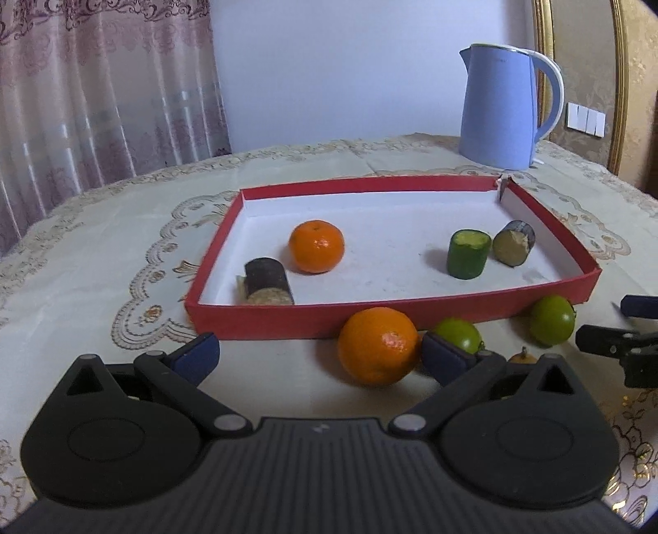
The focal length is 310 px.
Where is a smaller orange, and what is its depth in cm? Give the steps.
Location: (316, 243)
Opposite edges: (307, 221), (327, 271)
Size in the image = √((327 − 307)² + (271 − 221)²) = 54 px
Actual size ≈ 4.2 cm
Depth = focal length × actual size / size in the image = 310 × 4.2 / 54 = 24.1 cm
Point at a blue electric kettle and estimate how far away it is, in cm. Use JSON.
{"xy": [501, 132], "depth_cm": 43.0}
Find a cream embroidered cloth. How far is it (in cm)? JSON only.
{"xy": [99, 279], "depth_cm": 26.0}
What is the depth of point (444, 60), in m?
0.853
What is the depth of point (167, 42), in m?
0.815
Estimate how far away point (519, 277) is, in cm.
22.0
